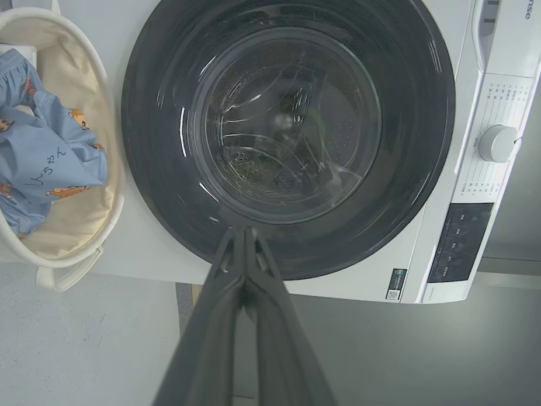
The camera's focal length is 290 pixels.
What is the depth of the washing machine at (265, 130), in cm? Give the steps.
Real size ≈ 58.8 cm
Endpoints: (121, 117), (515, 155)
Size in the image = √((515 − 121)² + (155 − 117)²) = 396 px
Depth = focal length × real size ÷ size in the image = 290 × 58.8 ÷ 396 = 43.1 cm
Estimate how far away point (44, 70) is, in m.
0.415
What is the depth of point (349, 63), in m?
0.416
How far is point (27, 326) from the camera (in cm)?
55.1
